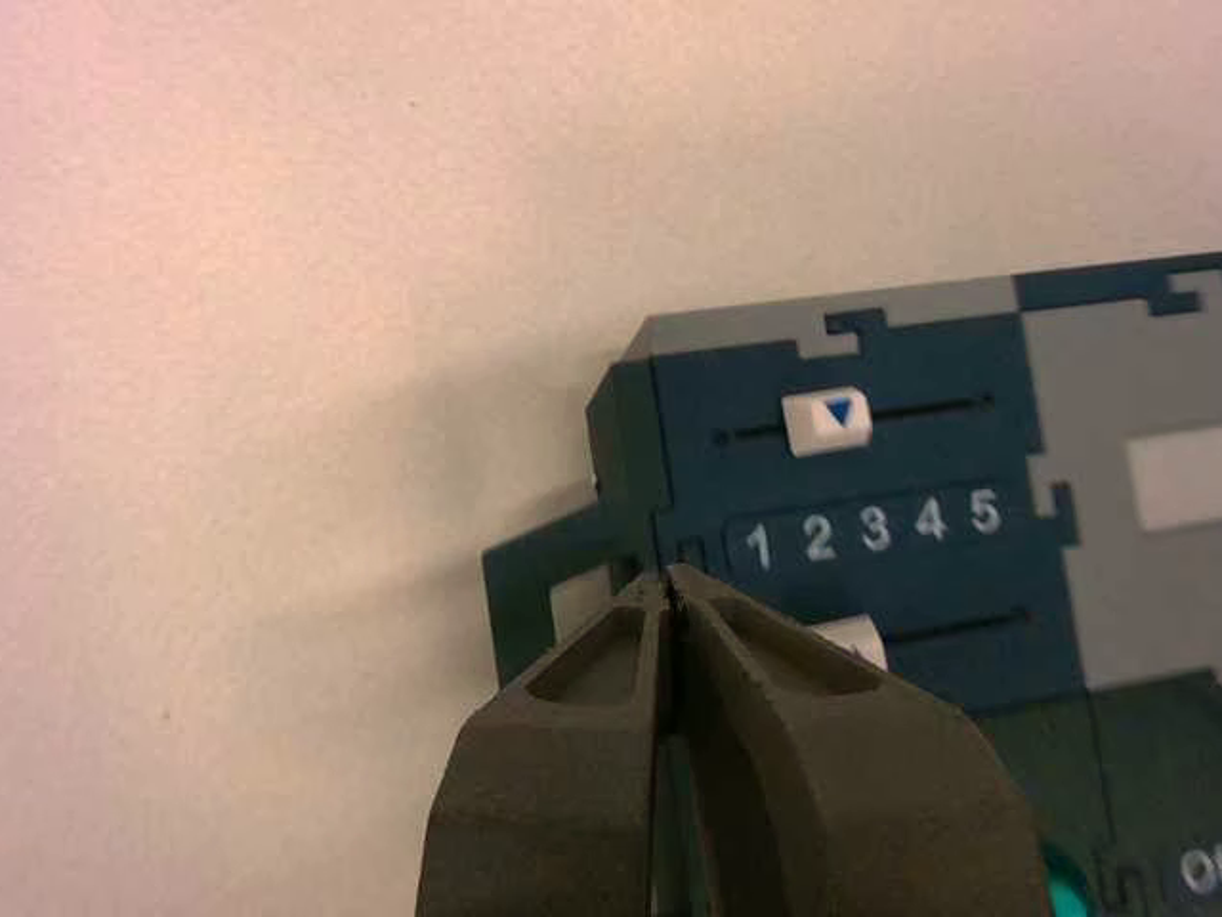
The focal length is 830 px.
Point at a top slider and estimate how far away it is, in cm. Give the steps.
Position in the image: (825, 421)
Opposite edges: (785, 427), (870, 414)
Size in the image = √((870 - 785)² + (427 - 414)²) = 86 px
Real size ≈ 2.0 cm
Depth = focal length · real size / size in the image = 830 · 2.0 / 86 = 19.3 cm
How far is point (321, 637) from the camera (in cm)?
27.3
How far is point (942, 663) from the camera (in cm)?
20.6
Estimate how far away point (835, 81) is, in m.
0.308
